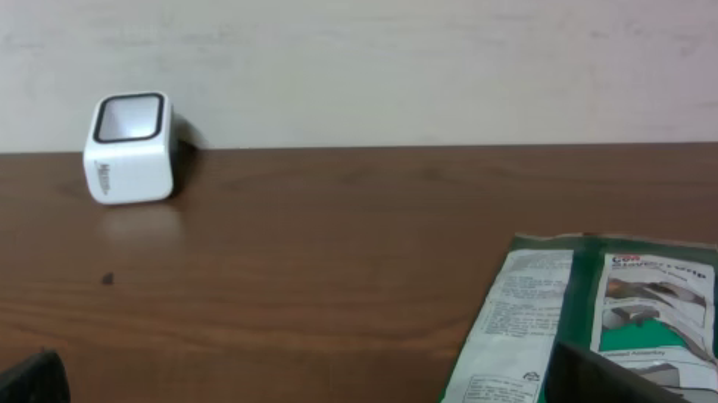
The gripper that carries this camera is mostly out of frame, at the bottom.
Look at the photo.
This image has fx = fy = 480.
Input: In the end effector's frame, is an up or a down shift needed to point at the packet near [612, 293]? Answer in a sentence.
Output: To aim directly at the packet near [612, 293], the end effector must shift, in its own frame, down.
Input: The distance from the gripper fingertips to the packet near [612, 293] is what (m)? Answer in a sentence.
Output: The separation between the fingertips and the packet near [612, 293] measures 0.276 m.
